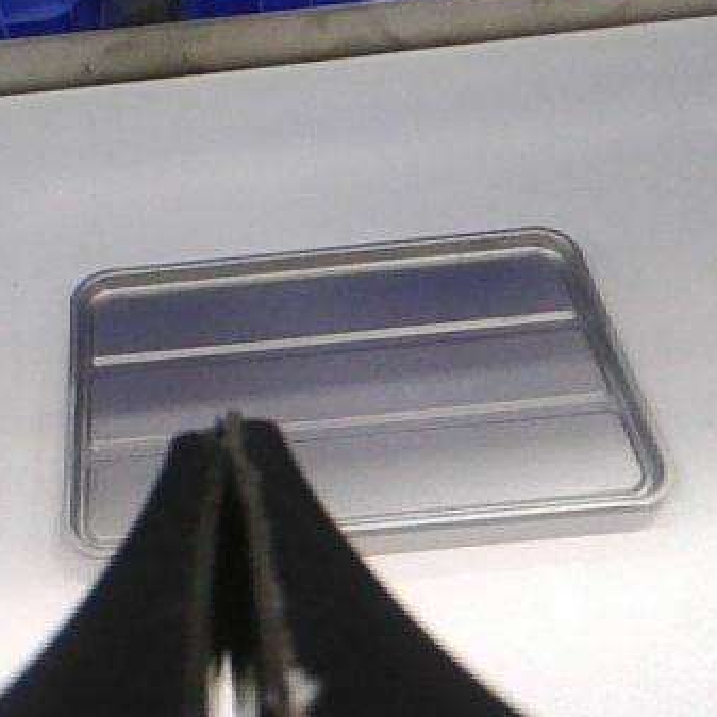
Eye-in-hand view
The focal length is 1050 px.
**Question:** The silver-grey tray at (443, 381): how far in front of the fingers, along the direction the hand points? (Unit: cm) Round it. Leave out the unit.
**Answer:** 29

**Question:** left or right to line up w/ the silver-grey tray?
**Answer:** right

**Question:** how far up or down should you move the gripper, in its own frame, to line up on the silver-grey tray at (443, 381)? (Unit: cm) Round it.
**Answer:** down by 15

